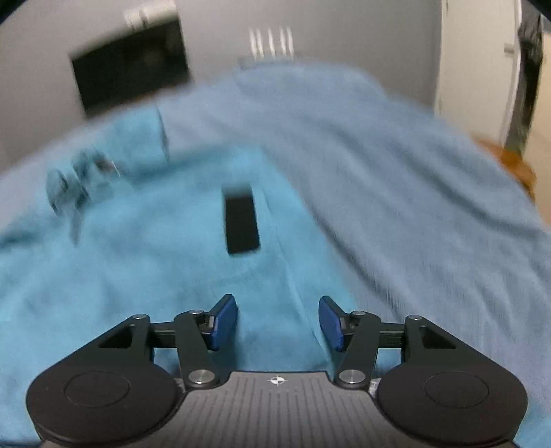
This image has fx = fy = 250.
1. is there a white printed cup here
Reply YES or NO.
NO.
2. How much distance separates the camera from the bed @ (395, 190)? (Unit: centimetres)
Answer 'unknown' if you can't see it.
~23 centimetres.
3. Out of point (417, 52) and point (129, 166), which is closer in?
Point (129, 166).
